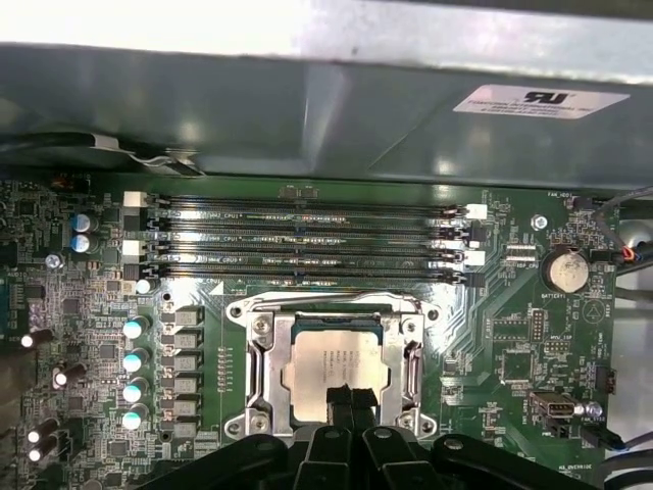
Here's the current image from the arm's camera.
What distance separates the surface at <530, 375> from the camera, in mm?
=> 206mm.
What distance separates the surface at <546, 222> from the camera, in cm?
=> 20.1cm.
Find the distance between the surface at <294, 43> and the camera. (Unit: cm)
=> 4.1cm.
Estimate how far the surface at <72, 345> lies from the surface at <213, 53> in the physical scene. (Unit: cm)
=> 19.1cm.
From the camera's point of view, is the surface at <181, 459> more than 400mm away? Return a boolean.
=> False
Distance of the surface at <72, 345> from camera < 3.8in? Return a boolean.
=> False
